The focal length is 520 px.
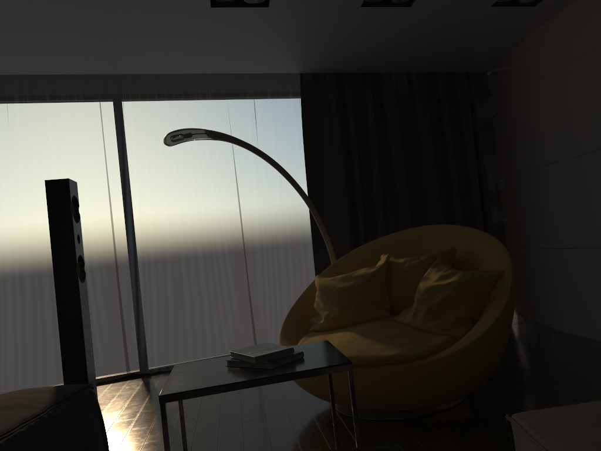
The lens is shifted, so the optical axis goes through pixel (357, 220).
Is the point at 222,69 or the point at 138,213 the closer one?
the point at 222,69

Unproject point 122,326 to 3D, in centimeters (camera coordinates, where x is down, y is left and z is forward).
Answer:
(91, 202, 445)

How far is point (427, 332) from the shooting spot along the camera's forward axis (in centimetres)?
277

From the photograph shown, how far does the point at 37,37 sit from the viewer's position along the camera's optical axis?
334cm

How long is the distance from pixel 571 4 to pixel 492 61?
1.18 metres

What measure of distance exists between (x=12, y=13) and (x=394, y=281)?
276cm

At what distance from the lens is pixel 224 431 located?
111 inches

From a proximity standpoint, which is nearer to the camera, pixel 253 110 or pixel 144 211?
pixel 144 211

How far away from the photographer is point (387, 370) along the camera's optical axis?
2536 millimetres

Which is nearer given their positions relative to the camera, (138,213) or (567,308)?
(567,308)

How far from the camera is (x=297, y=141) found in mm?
5060

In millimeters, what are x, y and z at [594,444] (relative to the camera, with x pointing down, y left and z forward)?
(538, -569, 1242)

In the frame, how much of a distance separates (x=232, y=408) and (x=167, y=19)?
98.6 inches

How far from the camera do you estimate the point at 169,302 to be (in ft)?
15.0

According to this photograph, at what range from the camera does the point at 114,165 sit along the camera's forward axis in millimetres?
4514

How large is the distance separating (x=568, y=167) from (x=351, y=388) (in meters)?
3.02

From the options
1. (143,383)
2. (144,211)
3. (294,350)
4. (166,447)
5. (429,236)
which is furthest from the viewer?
(144,211)

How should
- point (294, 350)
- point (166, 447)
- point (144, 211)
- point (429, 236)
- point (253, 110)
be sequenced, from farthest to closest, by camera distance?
point (253, 110) > point (144, 211) > point (429, 236) > point (294, 350) > point (166, 447)

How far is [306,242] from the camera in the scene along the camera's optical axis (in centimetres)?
506

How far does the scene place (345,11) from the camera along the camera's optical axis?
137 inches

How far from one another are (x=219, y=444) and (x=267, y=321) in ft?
7.29

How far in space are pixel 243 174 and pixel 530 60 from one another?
275 centimetres

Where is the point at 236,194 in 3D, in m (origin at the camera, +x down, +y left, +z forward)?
(-0.25, 1.13, 4.84)
